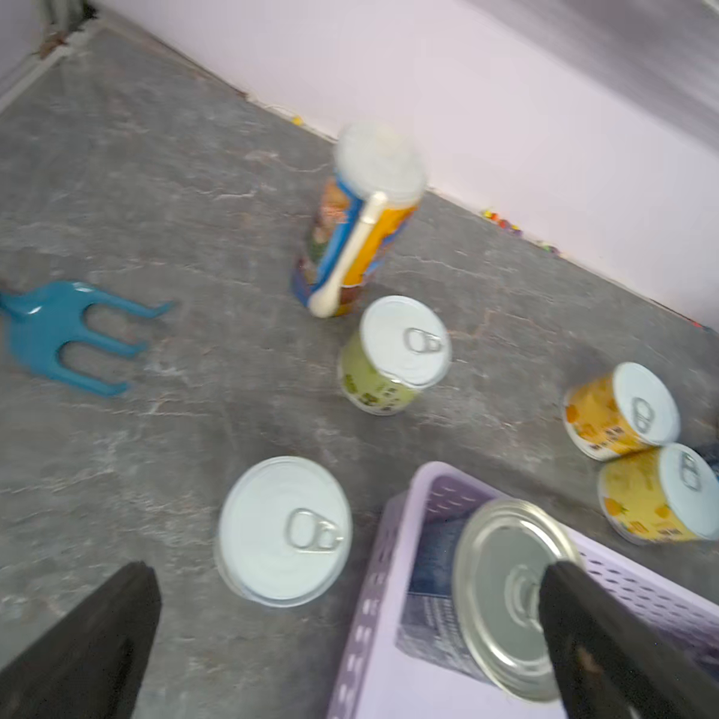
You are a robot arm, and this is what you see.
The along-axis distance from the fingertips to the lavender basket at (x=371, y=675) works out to 4.8 centimeters.
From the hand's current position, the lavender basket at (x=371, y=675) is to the right.
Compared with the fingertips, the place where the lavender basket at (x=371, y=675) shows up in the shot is lower.
